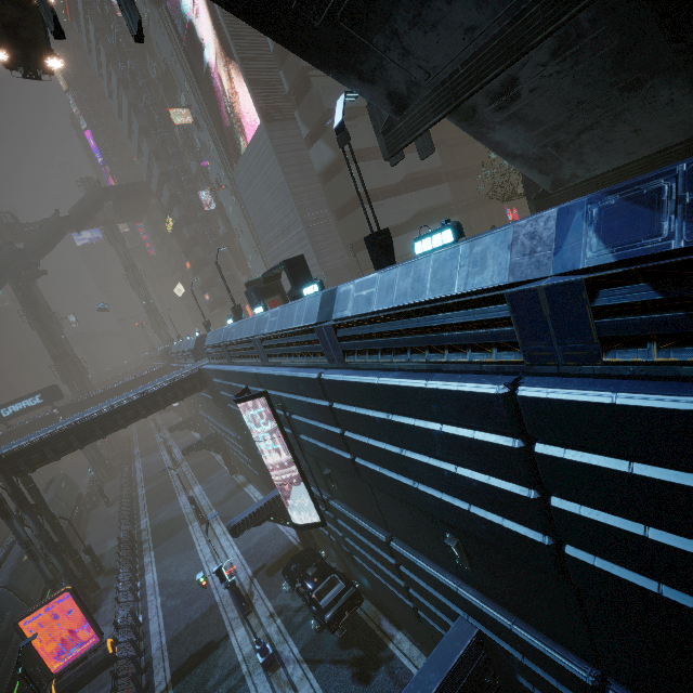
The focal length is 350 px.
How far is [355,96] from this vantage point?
32.9ft

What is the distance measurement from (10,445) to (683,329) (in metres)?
31.3

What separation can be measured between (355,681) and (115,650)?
43.7 ft

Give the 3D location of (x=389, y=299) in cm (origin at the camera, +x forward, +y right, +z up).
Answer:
(727, 90, 99)

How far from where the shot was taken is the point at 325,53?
7.06 m

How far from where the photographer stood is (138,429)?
75.2 metres

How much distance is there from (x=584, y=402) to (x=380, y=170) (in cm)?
2702

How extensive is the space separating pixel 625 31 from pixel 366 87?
5.21m

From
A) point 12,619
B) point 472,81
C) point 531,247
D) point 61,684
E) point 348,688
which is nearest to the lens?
point 531,247

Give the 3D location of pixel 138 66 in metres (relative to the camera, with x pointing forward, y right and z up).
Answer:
(41.09, -24.72, 33.20)

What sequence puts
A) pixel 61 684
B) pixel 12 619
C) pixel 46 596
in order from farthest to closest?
pixel 46 596
pixel 12 619
pixel 61 684

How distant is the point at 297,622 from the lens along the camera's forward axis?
16562 mm

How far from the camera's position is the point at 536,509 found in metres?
5.61

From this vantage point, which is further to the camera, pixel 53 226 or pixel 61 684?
pixel 53 226

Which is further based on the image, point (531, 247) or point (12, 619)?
point (12, 619)

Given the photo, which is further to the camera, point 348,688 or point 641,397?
point 348,688

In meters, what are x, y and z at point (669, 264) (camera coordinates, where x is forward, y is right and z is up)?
(3.57, 3.33, 0.84)

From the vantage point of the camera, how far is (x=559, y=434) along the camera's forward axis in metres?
4.72

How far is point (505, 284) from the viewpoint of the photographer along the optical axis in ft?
16.4

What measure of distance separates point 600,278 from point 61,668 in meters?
28.0

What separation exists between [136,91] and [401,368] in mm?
57629

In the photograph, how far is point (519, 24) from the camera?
6027 mm

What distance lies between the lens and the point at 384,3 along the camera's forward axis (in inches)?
237
